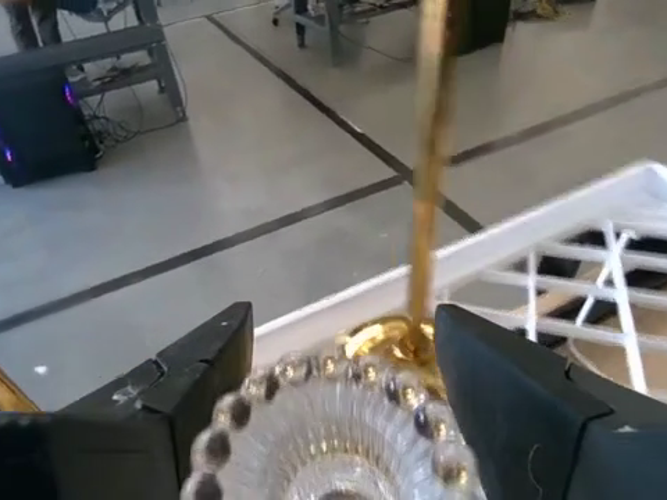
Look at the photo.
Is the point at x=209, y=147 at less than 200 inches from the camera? Yes.
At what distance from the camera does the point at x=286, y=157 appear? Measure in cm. About 233.5 centimetres.
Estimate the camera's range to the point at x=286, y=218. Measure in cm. About 194.5 centimetres.
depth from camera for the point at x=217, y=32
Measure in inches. About 155.9 inches.
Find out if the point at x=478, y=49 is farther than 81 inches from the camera Yes.
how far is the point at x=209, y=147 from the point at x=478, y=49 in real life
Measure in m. About 2.040 metres.
